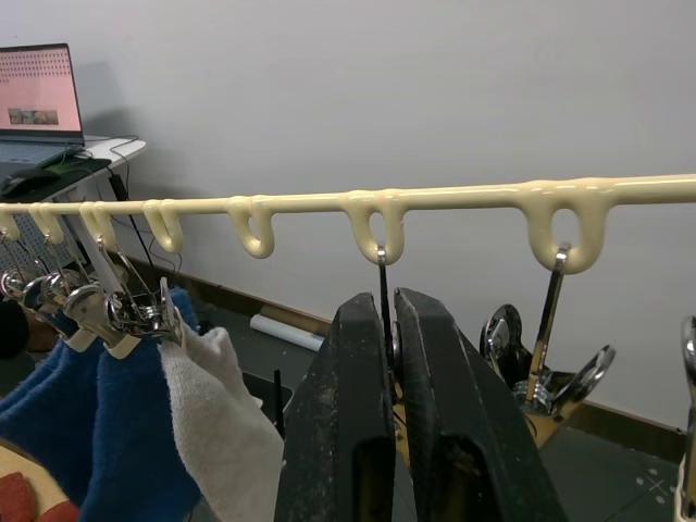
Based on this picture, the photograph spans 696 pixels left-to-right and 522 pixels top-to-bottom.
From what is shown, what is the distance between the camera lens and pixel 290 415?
6.8 centimetres

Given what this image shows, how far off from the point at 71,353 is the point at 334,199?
0.553ft

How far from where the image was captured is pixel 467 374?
68mm

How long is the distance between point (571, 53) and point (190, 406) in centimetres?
73.5

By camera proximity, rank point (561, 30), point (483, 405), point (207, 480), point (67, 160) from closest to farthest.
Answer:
point (483, 405) → point (207, 480) → point (561, 30) → point (67, 160)

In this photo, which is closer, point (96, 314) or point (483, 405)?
point (483, 405)

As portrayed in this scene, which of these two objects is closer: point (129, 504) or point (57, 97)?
point (129, 504)

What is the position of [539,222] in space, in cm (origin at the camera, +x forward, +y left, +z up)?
(9.1, -4.1, 0.8)

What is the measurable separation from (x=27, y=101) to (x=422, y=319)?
4.293ft

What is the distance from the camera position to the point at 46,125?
40.86 inches

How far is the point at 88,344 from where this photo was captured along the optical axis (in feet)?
0.62

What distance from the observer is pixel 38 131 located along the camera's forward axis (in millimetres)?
1049

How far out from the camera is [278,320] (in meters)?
1.31

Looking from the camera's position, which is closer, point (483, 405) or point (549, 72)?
point (483, 405)

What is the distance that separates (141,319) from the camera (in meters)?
0.17

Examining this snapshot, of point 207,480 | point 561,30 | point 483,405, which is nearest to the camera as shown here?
point 483,405

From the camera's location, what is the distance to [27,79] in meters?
1.01

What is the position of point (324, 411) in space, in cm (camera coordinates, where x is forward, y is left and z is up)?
(6.4, 0.4, -2.3)

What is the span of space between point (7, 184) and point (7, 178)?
0.02m

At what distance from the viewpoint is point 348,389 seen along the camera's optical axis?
0.07 m

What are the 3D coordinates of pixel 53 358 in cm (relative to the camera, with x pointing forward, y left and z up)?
(20.5, 14.4, -4.9)

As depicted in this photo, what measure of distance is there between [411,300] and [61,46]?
3.913ft

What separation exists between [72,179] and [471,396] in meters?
1.02
